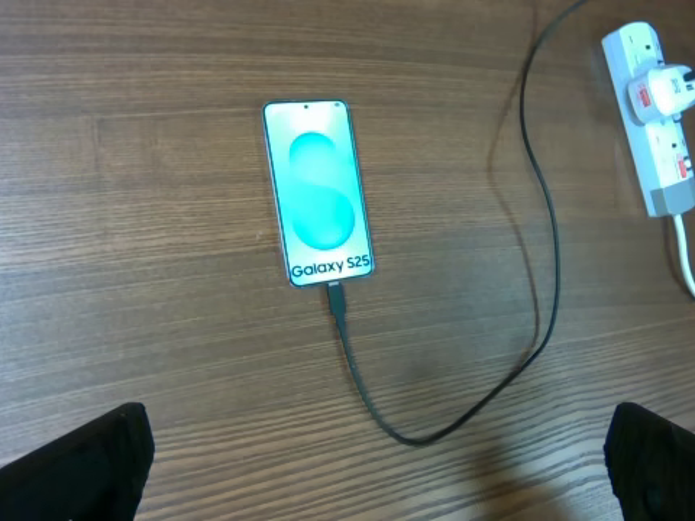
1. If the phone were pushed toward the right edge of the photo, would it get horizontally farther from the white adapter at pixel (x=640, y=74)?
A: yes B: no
B
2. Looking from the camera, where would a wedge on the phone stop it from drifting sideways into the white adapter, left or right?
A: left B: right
B
